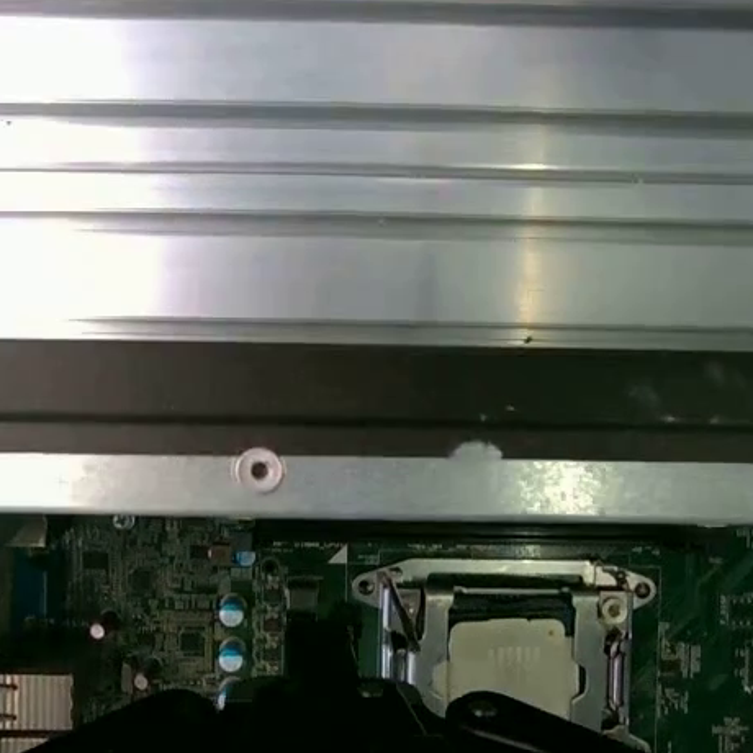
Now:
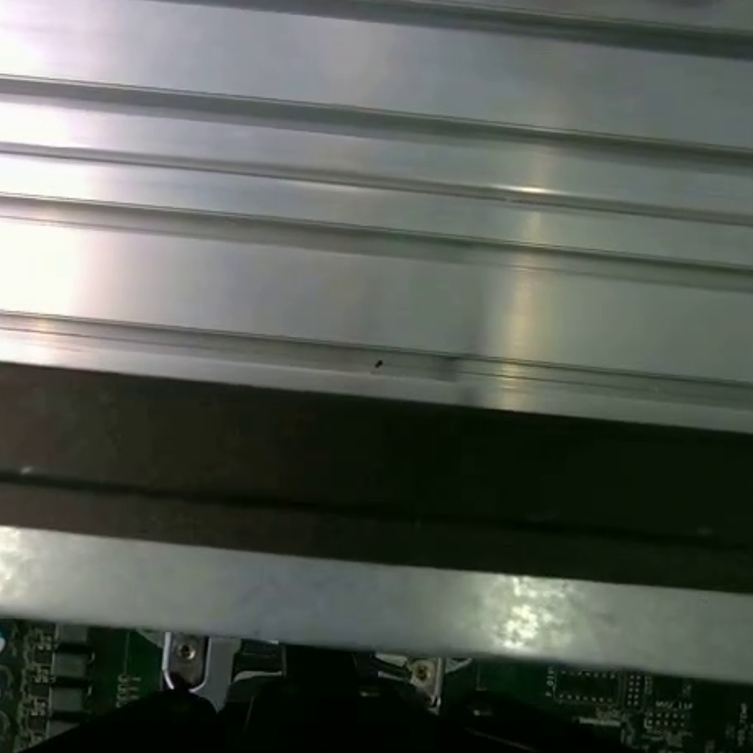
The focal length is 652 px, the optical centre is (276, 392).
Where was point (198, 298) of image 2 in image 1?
[368, 293]
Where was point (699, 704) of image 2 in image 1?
out of view
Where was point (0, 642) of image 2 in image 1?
[239, 615]
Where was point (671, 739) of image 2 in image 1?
out of view
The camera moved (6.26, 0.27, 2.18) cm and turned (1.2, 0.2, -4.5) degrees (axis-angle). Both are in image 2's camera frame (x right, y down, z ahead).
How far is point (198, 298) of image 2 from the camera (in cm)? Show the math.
In image 1: (368, 293)
Lens distortion: small
Without the rotation = (368, 293) rotated by (-1.2, -0.2, 4.5) degrees = (372, 314)
Parallax in x = 372 − 198 = 174 px
Pixels from centre = 372 − 276 = 96 px
Depth = (focal length × move right − pixels from centre × move ahead) ÷ parallax = (652 × 6.26 − 96 × 2.18) ÷ 174 = (4081.52 − 209.28) ÷ 174 = 3872.24 ÷ 174 = 22.3 cm
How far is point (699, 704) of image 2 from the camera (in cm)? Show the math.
In image 1: out of view, so can't triangulate
Estimated depth ≈ 19.9 cm
